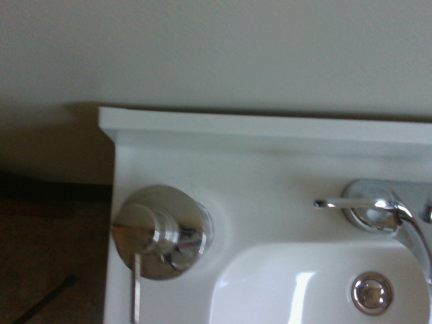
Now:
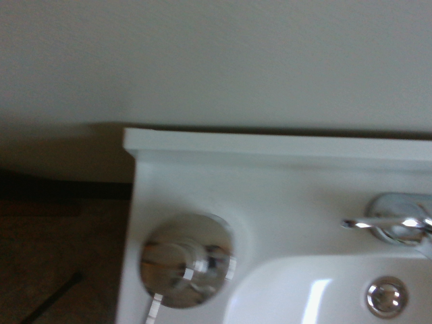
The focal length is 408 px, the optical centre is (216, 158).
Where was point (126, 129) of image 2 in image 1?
[101, 108]
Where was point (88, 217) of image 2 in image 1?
[79, 220]
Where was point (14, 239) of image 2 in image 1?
[5, 242]
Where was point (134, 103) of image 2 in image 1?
[103, 81]
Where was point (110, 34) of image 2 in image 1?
out of view
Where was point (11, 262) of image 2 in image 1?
[2, 264]
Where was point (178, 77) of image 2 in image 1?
[138, 49]
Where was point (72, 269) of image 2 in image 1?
[62, 272]
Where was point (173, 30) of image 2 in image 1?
out of view
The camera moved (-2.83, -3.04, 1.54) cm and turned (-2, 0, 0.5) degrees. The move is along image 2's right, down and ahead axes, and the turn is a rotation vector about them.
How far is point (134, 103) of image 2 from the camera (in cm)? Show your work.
In image 1: (103, 81)
Lens distortion: small
With the camera's turn undone = (103, 81) rotated by (2, 0, -0.5) degrees = (101, 67)
Disparity in y = 67 - 103 = -36 px
Pixels from centre = 67 - 158 = -91 px
Depth = (focal length * move down - pixels from centre * move ahead) / disparity = (408 * (-3.04) - (-91) * 1.54) / (-36) = (-1240.32 - (-140.14)) / (-36) = -1100.18 / (-36) = 30.6 cm
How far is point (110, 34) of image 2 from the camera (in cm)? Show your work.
In image 1: out of view, so can't triangulate
Depth ~ 19.8 cm
